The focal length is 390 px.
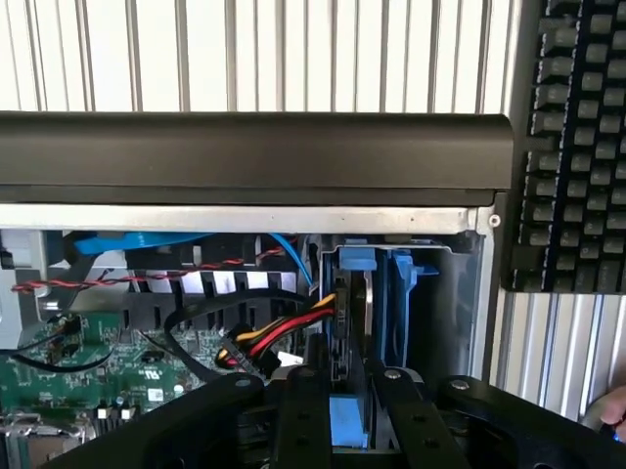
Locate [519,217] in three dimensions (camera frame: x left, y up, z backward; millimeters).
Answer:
(-166, 17, -307)

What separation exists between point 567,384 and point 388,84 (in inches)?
12.66

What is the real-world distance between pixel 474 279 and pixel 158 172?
0.469 ft

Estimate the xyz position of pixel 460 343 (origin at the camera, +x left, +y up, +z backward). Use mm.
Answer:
(-75, -53, -195)

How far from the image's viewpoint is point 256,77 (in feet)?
1.034

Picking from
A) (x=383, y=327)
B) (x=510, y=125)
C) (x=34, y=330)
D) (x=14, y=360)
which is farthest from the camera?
(x=14, y=360)

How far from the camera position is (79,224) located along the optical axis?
160 millimetres

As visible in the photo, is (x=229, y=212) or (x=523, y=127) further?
(x=523, y=127)

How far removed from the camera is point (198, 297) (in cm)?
24.5

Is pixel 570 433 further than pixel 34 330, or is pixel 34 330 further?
pixel 34 330

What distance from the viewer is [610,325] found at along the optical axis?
0.347 metres

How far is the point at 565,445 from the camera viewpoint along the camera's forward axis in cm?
7.6

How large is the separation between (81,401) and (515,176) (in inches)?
16.66

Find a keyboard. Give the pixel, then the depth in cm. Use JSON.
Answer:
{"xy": [578, 147], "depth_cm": 28.6}

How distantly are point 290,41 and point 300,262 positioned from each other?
0.196 metres

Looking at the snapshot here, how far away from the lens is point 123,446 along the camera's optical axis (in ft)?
0.242

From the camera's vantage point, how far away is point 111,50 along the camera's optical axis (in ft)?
1.023

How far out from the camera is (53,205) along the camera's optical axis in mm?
159

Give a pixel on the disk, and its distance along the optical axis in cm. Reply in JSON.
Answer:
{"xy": [351, 427], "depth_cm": 18.8}
